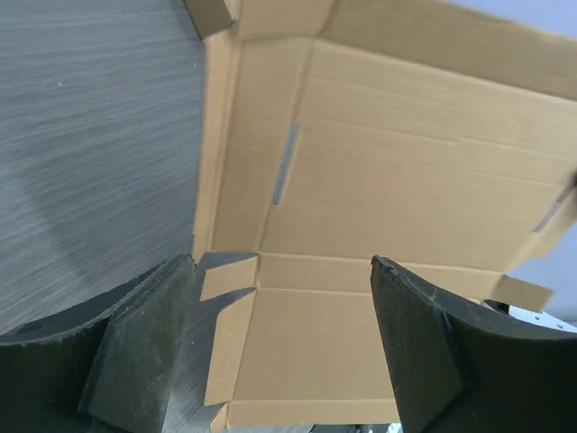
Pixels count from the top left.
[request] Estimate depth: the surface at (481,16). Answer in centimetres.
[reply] 16.2 centimetres
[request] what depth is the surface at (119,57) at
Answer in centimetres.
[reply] 35.4 centimetres
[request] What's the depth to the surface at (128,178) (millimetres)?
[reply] 332 millimetres
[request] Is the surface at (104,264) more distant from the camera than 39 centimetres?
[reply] nope
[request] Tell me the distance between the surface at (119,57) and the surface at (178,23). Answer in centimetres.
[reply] 9.9 centimetres
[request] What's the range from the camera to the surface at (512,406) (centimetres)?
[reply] 6.0 centimetres
